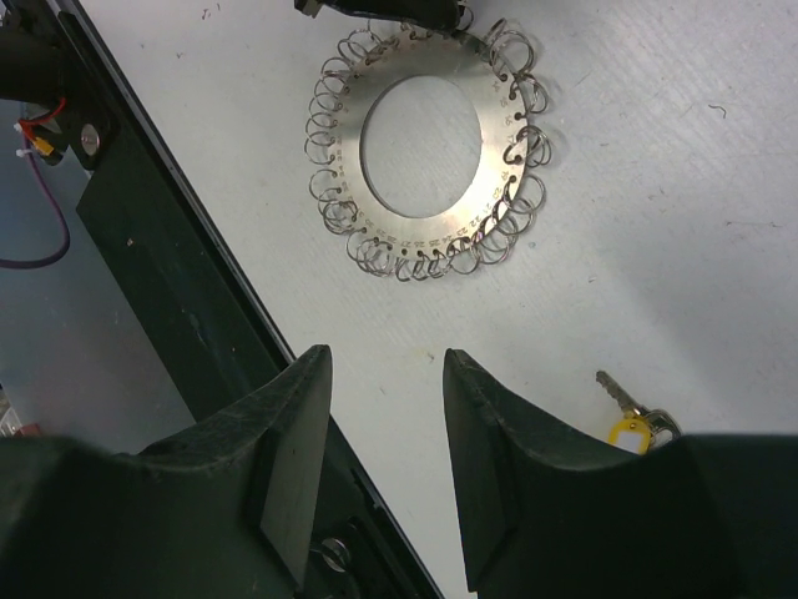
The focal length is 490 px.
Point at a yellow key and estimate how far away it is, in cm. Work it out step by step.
Pixel: (630, 436)
Endpoints: (614, 427), (651, 440)
Apparent size = sqrt((651 - 614)^2 + (440 - 427)^2) = 39 px
Actual size ≈ 2.1 cm
Distance from the camera = focal length * actual size / apparent size = 490 * 2.1 / 39 = 26.4 cm
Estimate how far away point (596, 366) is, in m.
0.278
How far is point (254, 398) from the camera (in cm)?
10.1
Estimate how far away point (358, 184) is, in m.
0.337
